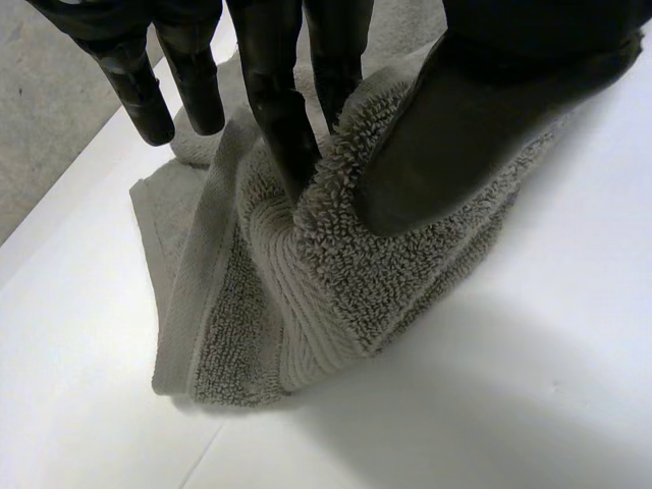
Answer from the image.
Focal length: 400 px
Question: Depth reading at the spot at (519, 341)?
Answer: About 14.9 centimetres.

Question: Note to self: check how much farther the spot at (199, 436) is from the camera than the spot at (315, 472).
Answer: About 3.9 centimetres further away.

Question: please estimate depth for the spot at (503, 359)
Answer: That's 14.8 centimetres.

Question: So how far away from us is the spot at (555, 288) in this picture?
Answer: Estimated at 15.3 centimetres.

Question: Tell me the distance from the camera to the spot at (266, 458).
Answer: That's 17.4 centimetres.

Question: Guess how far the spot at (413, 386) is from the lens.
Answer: Approximately 15.9 centimetres.

